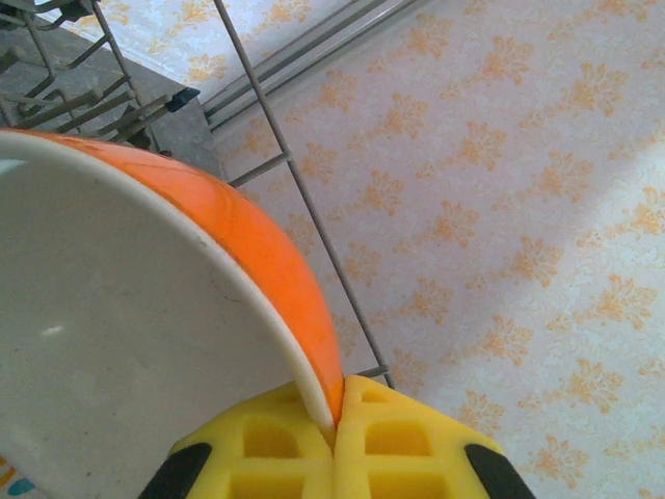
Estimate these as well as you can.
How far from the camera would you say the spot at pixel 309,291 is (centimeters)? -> Close to 8.5 cm.
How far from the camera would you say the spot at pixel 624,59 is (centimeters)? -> Close to 40.6 cm.
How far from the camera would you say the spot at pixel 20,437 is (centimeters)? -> Close to 11.4 cm.
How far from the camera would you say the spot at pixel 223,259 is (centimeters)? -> Close to 6.2 cm.
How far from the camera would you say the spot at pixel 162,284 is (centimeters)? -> Close to 11.5 cm.
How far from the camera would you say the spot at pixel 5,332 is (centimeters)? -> Close to 10.9 cm.
